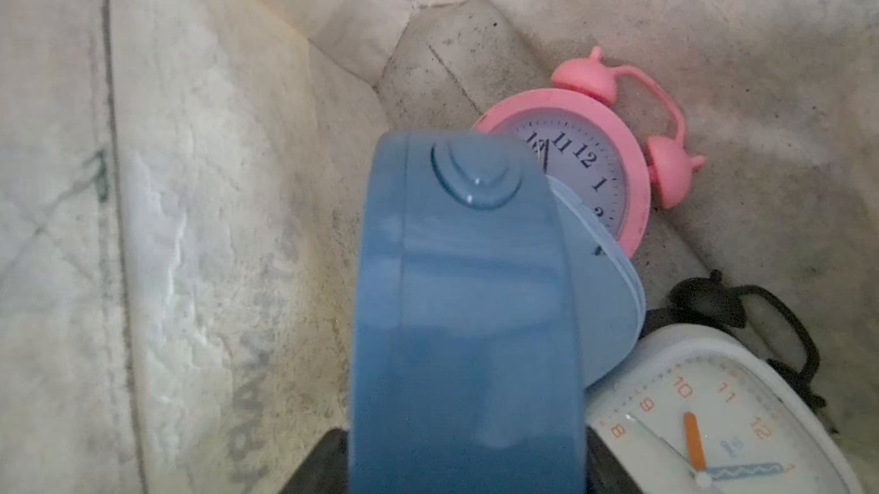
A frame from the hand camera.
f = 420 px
> Tell me: which way should the gripper move sideways to avoid the white square clock at pixel 734,459, left or right? Return JSON.
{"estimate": "left"}
> In this wrist-camera shot, is the pink twin-bell clock at pixel 578,160 to the right or the left of the white square clock at pixel 734,459? Return JSON.
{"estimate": "left"}
> Straight-line distance from the fingertips of the gripper to the blue alarm clock at pixel 455,356: greater than 0.8 inches? Return JSON.
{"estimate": true}
> To drag the pink twin-bell clock at pixel 578,160 across to the white square clock at pixel 734,459, does it go up or down in the image? Return JSON.
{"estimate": "down"}
> Would a robot that picked up the pink twin-bell clock at pixel 578,160 and carried it to the blue alarm clock at pixel 455,356 need to move it farther from the camera or closer to the camera? Return JSON.
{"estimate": "closer"}
> In comparison to the white square clock at pixel 734,459, how is the blue alarm clock at pixel 455,356 placed relative to the camera: farther or closer? Return JSON.
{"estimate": "closer"}
